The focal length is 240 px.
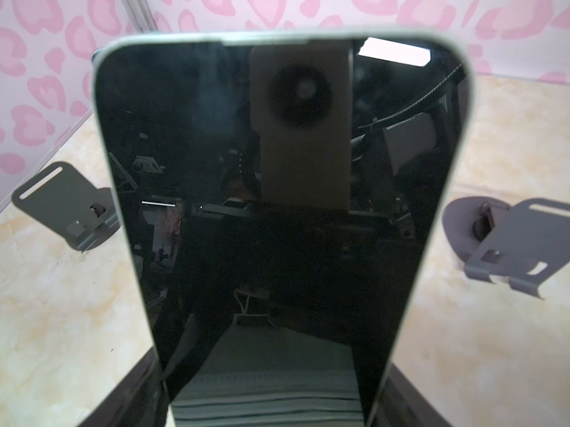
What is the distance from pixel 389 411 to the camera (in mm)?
70

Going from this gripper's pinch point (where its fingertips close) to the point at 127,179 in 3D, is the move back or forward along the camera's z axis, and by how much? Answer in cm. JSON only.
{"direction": "back", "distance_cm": 4.4}

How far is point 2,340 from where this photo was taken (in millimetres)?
225

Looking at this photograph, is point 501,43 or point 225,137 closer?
point 225,137

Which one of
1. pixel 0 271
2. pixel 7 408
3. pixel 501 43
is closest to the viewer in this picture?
pixel 7 408

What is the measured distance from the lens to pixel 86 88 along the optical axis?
444 mm

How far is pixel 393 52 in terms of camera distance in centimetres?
4.1

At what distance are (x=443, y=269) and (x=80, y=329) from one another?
1.234 feet

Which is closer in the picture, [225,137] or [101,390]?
[225,137]

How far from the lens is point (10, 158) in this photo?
35.8cm

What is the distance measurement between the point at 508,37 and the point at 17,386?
711 millimetres

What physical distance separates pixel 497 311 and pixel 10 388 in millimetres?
466

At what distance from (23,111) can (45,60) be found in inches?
3.54

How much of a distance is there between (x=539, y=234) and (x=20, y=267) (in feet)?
1.718

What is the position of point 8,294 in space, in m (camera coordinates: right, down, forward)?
(-0.323, 0.088, 0.247)

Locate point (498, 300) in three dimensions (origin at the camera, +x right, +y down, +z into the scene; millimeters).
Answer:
(195, 75, 243)

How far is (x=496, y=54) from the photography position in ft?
1.283

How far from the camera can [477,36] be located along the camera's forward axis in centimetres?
38.0

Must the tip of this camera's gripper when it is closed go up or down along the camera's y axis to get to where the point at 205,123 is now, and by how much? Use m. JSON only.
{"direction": "up", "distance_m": 0.067}

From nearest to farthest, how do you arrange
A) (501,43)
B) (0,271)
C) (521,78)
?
(0,271) → (501,43) → (521,78)

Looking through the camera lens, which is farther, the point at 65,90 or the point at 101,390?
the point at 65,90

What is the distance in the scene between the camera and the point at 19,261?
265 mm

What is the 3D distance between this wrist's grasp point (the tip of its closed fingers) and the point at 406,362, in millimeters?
184

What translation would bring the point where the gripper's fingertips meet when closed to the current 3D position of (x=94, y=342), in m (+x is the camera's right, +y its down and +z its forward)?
(-0.183, 0.073, 0.131)

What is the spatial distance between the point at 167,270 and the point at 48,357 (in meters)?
0.290

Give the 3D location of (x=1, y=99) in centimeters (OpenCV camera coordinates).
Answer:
(-44.3, -16.7, 33.1)

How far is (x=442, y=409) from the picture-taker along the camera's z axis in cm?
20.5
